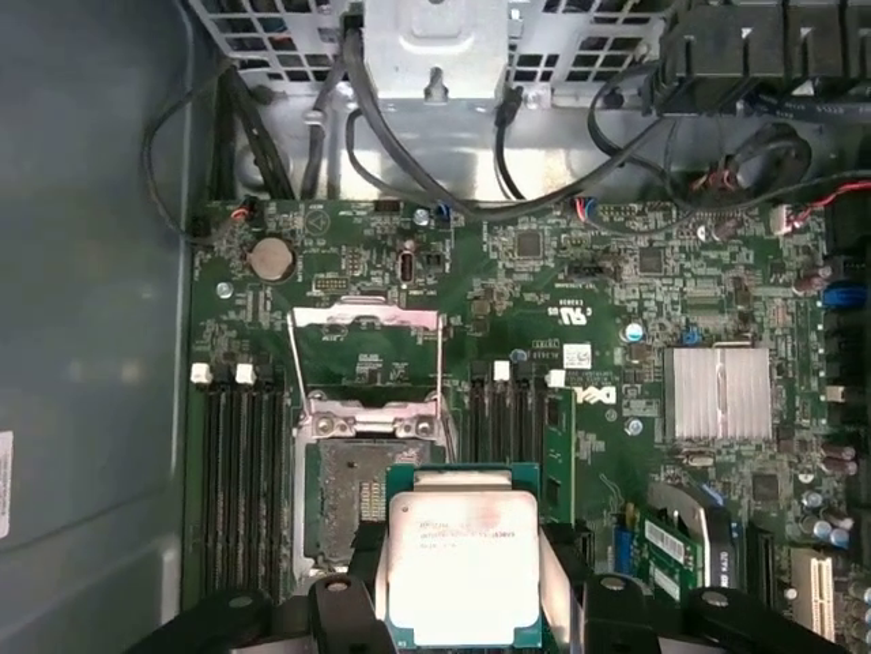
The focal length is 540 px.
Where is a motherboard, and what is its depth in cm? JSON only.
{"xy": [648, 368], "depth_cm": 25.3}
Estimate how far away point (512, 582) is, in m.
0.152
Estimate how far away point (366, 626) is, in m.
0.094
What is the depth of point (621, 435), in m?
0.252
